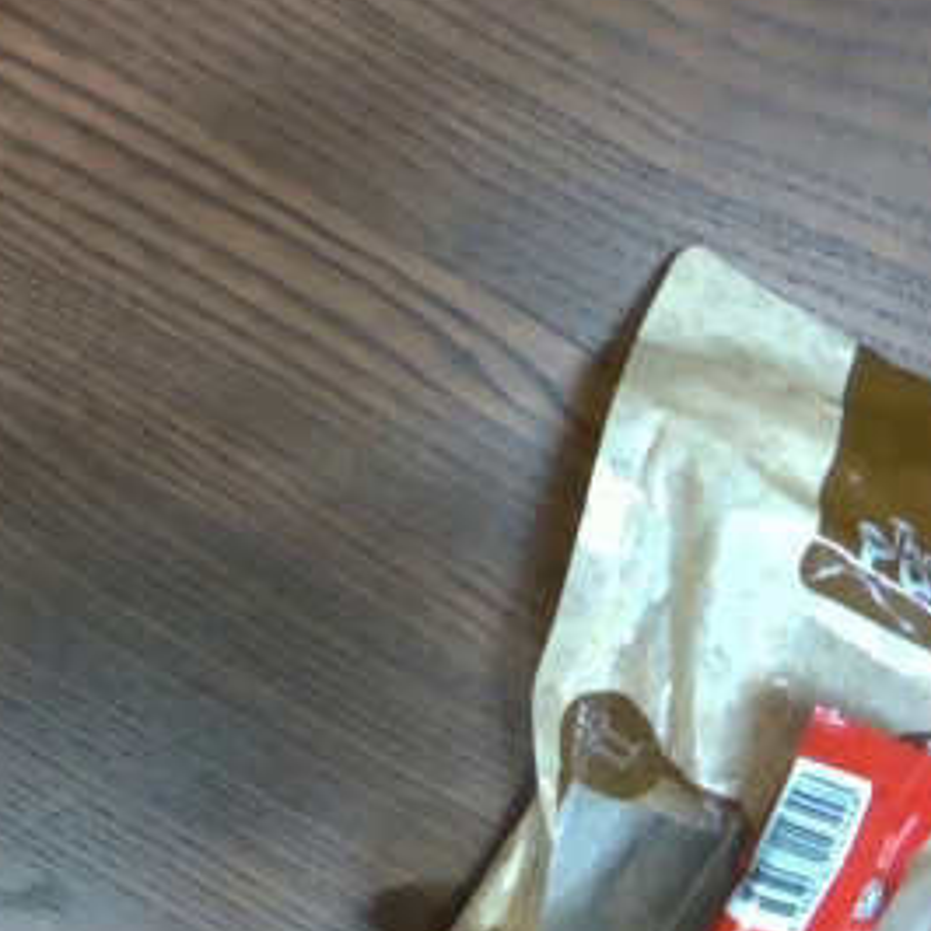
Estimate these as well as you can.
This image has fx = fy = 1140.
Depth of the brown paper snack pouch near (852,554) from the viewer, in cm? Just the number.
21
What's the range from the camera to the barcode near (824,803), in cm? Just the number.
20
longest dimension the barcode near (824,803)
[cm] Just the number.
3
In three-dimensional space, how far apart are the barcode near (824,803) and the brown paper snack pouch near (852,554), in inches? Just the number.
2
